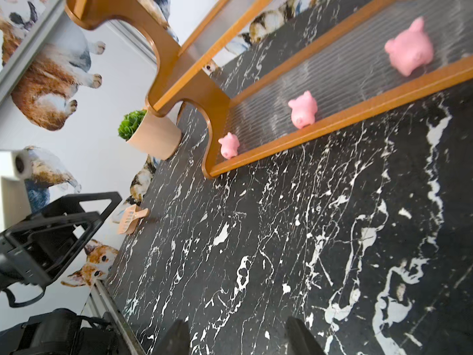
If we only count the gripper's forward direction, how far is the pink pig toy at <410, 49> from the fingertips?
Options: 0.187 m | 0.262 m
0.187 m
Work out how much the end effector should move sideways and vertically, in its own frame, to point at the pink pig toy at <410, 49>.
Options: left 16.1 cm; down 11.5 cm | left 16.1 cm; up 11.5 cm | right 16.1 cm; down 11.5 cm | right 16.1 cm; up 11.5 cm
right 16.1 cm; up 11.5 cm
